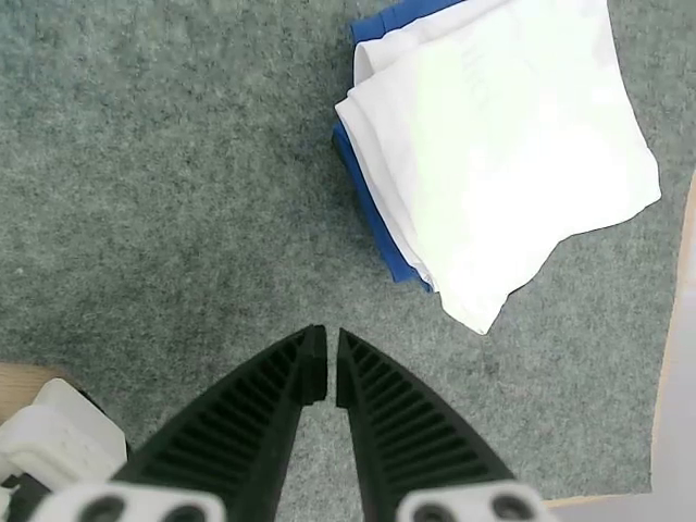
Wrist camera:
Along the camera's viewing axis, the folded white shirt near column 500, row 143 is 25.4 cm out.
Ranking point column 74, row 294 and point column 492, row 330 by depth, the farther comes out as point column 492, row 330.
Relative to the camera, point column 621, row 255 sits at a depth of 39.3 cm.
